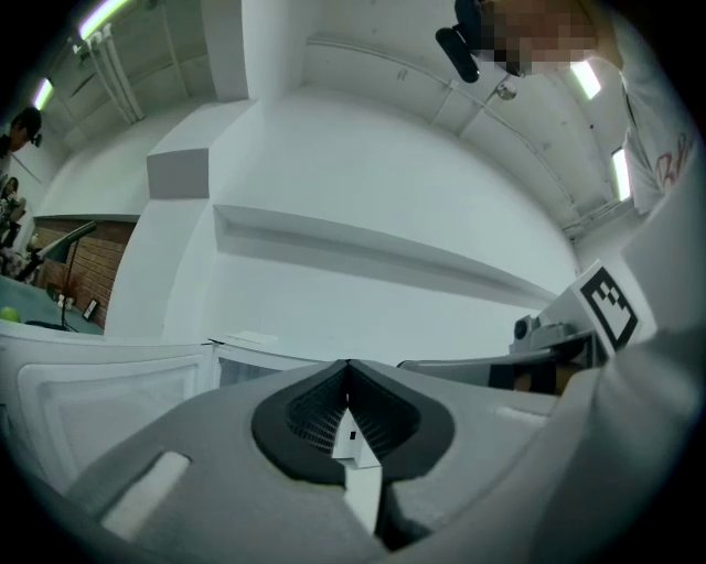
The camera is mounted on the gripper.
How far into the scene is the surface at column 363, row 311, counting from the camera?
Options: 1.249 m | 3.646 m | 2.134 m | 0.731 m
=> 0.731 m
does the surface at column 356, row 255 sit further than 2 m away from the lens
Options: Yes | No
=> No
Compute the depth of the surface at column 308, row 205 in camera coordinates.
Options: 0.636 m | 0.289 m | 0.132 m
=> 0.636 m
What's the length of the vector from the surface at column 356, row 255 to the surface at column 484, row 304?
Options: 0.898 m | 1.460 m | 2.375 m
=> 0.898 m
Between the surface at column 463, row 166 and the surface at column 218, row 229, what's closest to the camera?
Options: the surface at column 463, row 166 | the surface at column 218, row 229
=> the surface at column 218, row 229
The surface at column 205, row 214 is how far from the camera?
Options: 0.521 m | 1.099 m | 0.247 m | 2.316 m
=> 0.521 m
